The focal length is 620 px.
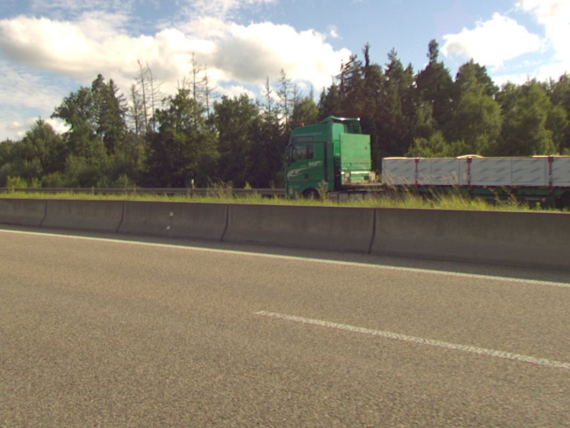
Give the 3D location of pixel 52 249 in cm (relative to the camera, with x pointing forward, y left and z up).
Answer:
(1217, 473, -71)

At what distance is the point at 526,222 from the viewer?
988 centimetres

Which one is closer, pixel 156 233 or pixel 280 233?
pixel 280 233

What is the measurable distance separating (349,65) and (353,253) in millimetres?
71815

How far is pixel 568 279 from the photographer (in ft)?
29.1

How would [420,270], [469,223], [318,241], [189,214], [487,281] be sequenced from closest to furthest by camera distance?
1. [487,281]
2. [420,270]
3. [469,223]
4. [318,241]
5. [189,214]

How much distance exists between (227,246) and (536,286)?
6386 mm

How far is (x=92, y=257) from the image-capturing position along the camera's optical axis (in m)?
11.1

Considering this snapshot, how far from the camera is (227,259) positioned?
10.7m

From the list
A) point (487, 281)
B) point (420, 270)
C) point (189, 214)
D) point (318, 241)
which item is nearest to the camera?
point (487, 281)

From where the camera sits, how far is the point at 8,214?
727 inches

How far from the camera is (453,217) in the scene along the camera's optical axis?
1051cm

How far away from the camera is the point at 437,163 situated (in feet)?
73.8

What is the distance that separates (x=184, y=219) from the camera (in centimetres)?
1407

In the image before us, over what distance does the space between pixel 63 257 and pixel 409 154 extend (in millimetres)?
17520

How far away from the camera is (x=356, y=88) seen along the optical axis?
79.2 metres

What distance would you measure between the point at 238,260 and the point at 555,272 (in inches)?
191

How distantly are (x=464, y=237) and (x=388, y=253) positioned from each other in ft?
4.30

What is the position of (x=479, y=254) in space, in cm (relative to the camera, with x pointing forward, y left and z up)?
(1017, -303, -60)

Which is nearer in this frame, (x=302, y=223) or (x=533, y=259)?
(x=533, y=259)

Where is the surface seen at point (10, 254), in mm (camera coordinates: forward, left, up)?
(11491, 5312, -781)

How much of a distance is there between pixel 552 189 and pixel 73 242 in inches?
593

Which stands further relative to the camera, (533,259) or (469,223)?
(469,223)
